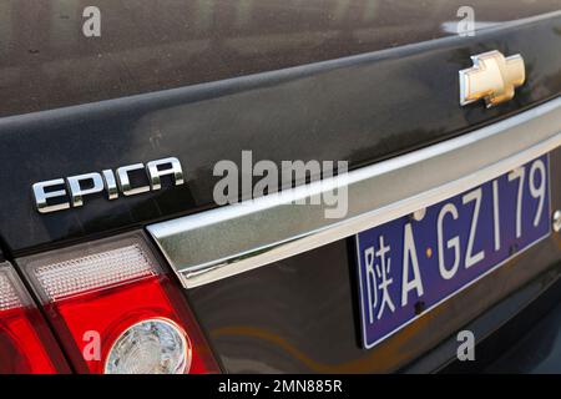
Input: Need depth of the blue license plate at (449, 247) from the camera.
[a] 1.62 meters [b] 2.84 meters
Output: [a] 1.62 meters
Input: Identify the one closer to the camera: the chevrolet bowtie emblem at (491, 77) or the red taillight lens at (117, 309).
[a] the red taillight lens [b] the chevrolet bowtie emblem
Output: [a] the red taillight lens
